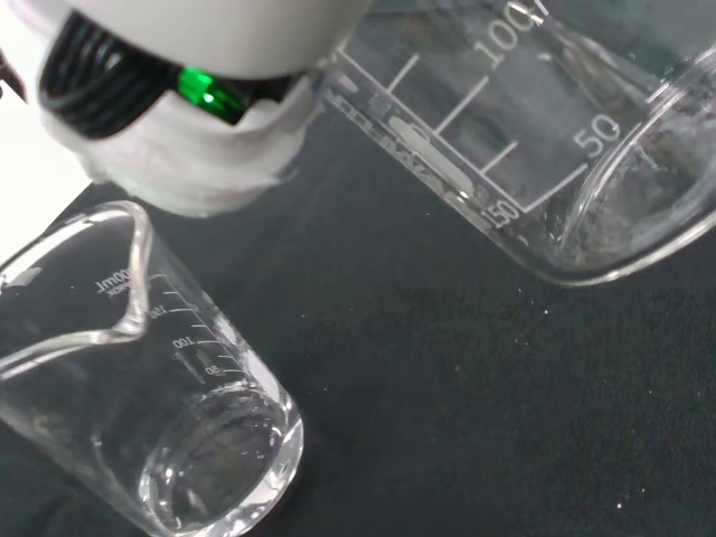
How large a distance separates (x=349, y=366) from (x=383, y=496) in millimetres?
60

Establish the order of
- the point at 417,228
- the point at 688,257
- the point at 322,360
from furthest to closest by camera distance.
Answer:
the point at 417,228 → the point at 322,360 → the point at 688,257

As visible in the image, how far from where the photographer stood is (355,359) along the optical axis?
26.2 centimetres

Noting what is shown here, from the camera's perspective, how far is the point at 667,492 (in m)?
0.176

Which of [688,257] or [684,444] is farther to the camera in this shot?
[688,257]

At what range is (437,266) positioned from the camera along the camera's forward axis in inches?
11.10

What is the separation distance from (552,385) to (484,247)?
0.256ft

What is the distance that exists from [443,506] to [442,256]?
0.114 metres

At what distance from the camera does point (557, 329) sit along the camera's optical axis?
0.230 meters

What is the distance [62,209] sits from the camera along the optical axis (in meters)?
0.530

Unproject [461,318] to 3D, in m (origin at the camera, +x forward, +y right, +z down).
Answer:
(0.254, 0.037, 0.018)

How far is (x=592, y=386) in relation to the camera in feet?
0.683

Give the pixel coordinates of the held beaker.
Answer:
(526,147)

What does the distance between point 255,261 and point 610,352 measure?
19.1 cm

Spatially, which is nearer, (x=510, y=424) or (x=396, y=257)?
(x=510, y=424)

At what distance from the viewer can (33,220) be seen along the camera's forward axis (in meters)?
0.539

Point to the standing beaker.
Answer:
(169, 425)

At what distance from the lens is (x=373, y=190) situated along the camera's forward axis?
0.350 metres

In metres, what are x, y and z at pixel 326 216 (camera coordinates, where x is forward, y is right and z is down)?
(0.351, -0.018, -0.027)
